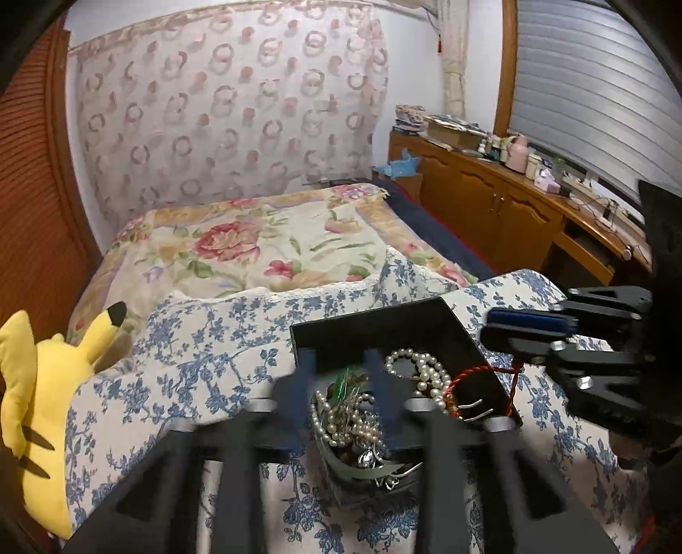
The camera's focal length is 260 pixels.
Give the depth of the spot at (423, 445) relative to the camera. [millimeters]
64
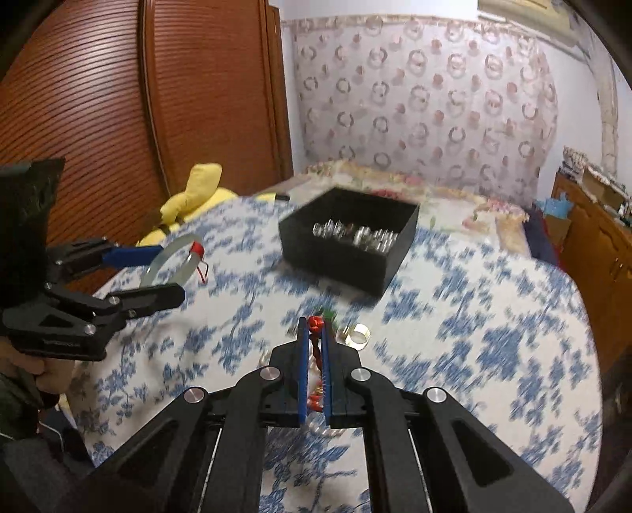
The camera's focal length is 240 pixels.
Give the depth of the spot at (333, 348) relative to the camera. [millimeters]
95
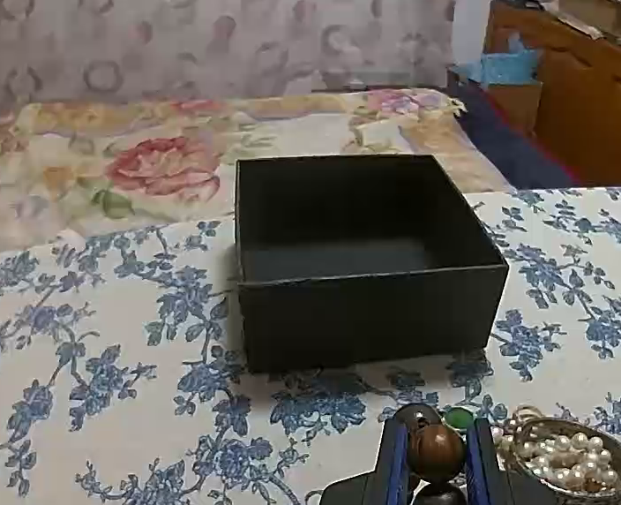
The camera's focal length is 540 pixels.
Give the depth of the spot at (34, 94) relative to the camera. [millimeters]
1865
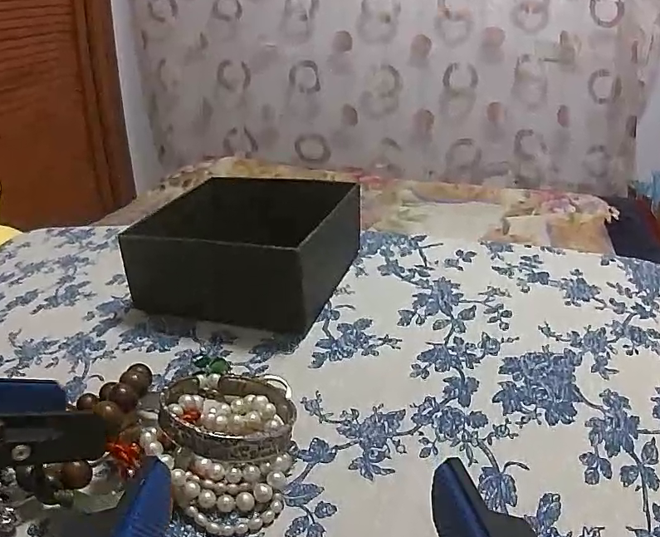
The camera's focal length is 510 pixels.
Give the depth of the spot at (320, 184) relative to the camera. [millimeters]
387
